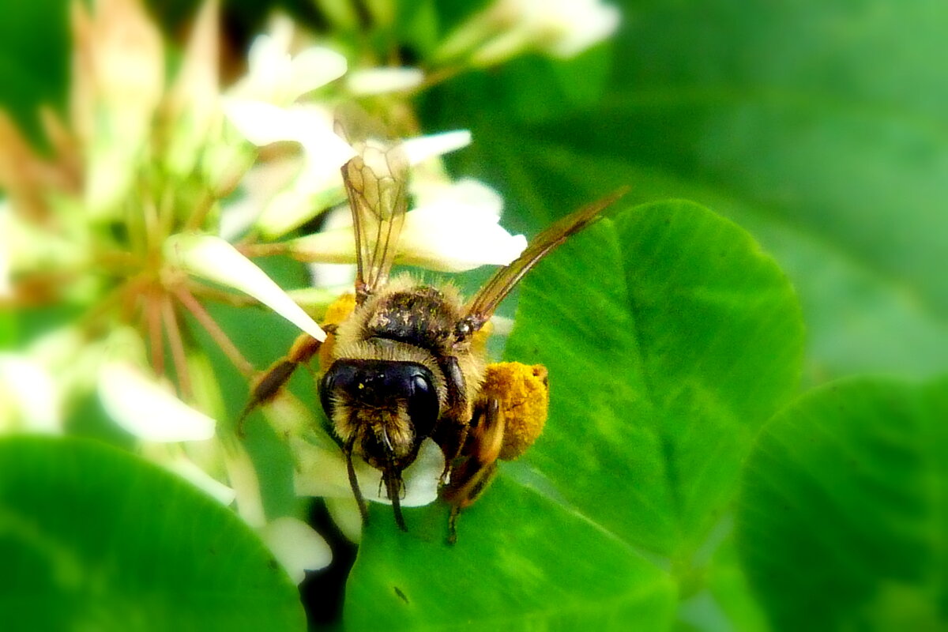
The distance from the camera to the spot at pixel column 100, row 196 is 0.055 meters.
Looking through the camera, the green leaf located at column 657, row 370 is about 0.048 meters away.
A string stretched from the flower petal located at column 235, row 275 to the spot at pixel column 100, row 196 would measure 0.008 meters.
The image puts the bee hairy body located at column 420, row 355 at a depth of 0.049 meters.
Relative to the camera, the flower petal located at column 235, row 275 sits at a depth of 0.050 meters.
